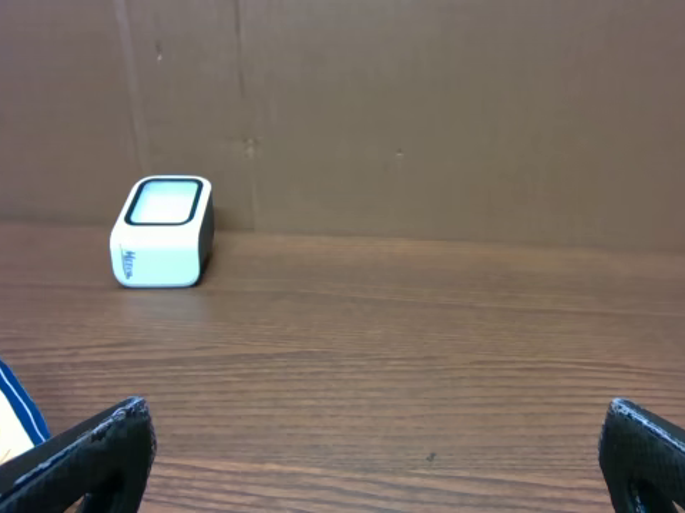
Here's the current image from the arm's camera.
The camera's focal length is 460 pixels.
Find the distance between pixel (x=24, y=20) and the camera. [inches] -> It's about 22.4 in away.
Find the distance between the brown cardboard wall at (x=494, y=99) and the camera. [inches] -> It's about 21.2 in away.
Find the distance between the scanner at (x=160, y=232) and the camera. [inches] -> It's about 19.3 in away.
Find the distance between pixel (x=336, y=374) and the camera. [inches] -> It's about 14.9 in away.
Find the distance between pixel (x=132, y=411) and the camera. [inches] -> It's about 3.6 in away.
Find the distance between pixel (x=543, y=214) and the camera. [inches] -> It's about 23.2 in away.
